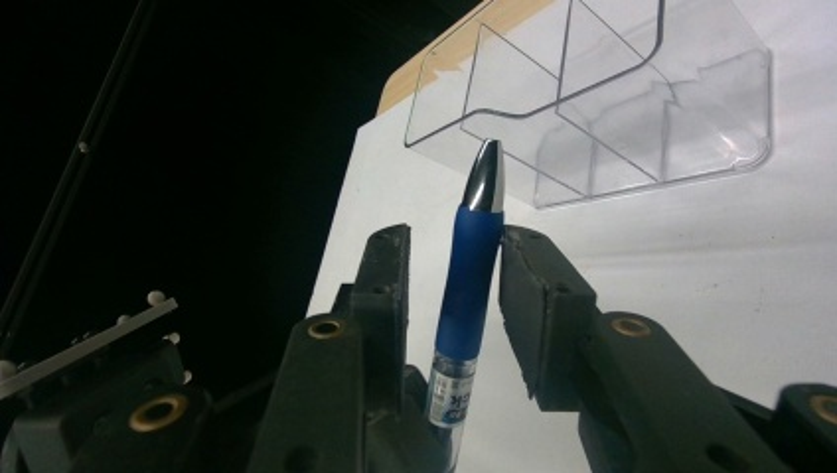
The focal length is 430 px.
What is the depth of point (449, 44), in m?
0.227
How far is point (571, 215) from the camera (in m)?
0.249
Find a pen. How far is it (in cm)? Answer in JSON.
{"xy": [478, 223], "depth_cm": 9.6}
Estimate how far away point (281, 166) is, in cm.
114.6
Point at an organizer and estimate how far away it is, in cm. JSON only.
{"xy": [614, 87], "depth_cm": 14.6}
